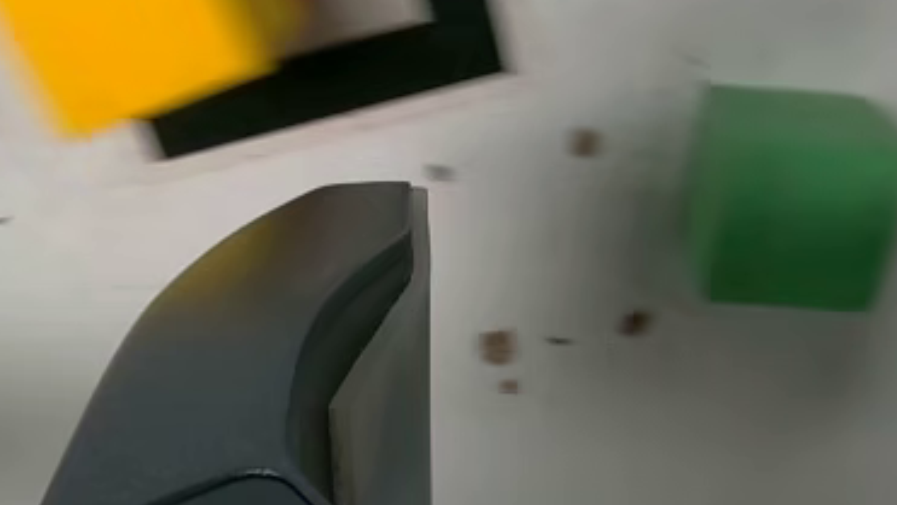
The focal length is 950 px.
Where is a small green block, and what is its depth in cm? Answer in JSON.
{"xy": [801, 177], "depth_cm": 21.2}
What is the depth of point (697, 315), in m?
0.27
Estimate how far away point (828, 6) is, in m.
0.23
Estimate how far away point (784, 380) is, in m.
0.28
